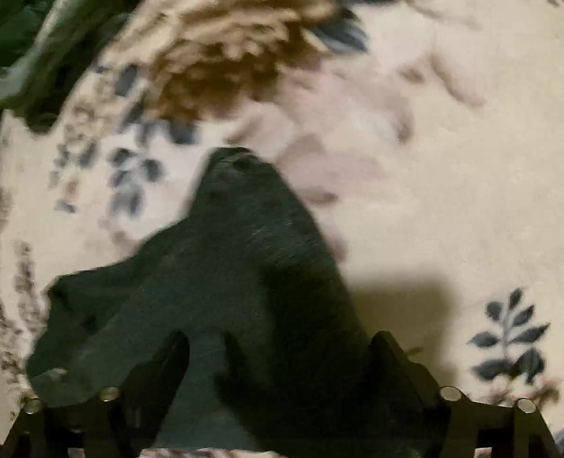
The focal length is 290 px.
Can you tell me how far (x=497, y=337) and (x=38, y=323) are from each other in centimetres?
53.5

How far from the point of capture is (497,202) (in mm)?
123

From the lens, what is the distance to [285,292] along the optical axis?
15.2 centimetres

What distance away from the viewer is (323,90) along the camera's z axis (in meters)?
0.161

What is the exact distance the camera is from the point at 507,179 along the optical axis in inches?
4.71

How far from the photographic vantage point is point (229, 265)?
16.8cm

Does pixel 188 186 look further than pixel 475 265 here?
Yes

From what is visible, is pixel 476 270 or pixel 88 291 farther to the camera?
pixel 88 291

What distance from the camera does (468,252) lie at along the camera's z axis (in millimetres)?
130

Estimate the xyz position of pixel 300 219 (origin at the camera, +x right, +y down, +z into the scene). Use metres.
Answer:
(0.010, -0.005, 0.160)

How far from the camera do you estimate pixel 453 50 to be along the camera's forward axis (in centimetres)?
12.5

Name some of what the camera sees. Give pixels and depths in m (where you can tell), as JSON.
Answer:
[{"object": "pants", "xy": [234, 296]}, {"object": "floral bedspread", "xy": [469, 174], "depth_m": 0.129}]

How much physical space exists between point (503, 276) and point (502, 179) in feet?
0.174

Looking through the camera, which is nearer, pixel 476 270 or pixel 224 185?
pixel 476 270

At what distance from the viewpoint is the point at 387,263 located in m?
0.146

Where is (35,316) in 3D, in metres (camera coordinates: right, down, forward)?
(-0.378, 0.123, 0.306)

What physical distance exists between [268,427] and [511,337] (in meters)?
0.155

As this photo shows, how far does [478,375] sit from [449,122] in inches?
5.82
